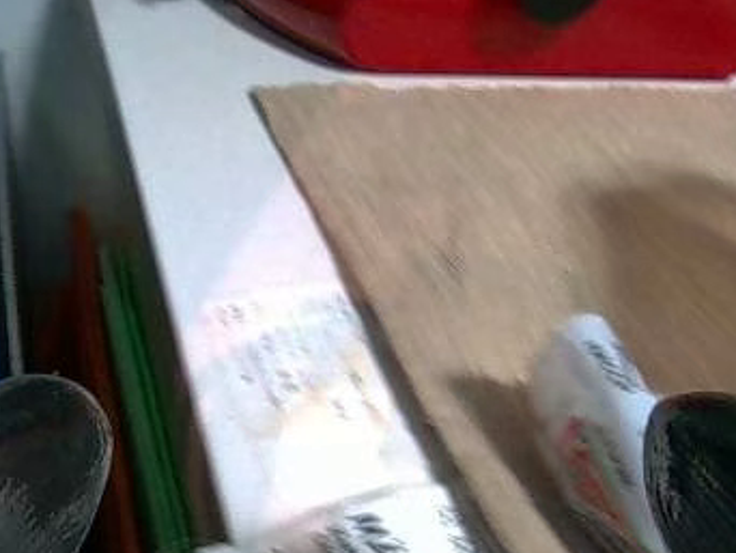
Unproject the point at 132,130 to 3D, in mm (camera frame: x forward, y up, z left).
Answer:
(325, 54, 88)

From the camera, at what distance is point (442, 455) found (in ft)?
0.686

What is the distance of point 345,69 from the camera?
1.300ft

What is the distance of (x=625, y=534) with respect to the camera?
17.6 cm

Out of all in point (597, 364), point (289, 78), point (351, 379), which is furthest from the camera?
point (289, 78)

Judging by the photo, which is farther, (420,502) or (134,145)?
(134,145)

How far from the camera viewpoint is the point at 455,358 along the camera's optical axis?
23.8cm

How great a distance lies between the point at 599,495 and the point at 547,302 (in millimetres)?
95

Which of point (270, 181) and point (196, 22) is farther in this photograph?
point (196, 22)

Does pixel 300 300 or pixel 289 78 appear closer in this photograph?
pixel 300 300

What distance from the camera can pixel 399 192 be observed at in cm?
31.0

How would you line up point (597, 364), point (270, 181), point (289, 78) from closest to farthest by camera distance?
1. point (597, 364)
2. point (270, 181)
3. point (289, 78)

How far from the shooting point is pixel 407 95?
381mm

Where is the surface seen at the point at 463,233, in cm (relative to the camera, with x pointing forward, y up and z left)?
(29.5, 1.4, -3.1)

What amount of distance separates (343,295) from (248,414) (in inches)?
2.30

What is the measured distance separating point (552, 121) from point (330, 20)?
0.341ft

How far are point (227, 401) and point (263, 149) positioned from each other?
0.136 metres

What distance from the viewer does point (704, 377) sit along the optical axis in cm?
25.1

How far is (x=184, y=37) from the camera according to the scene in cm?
40.2

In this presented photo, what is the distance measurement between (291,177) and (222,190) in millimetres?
27

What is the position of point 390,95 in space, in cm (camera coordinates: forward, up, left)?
(37.8, 7.6, -0.9)

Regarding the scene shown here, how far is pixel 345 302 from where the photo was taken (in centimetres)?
25.4

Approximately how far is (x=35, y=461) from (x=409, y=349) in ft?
0.537
